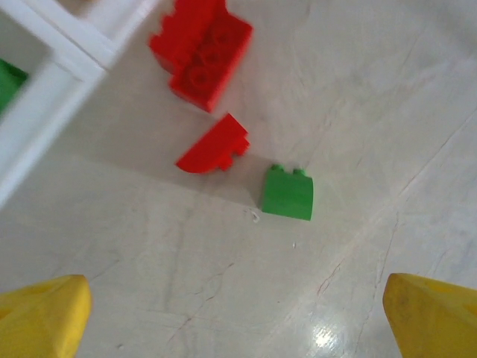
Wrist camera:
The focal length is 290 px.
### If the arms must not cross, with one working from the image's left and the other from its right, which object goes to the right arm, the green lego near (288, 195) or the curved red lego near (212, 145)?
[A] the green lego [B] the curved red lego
[A] the green lego

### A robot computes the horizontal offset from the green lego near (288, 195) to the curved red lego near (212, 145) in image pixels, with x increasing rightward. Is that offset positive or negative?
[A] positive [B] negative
[B] negative

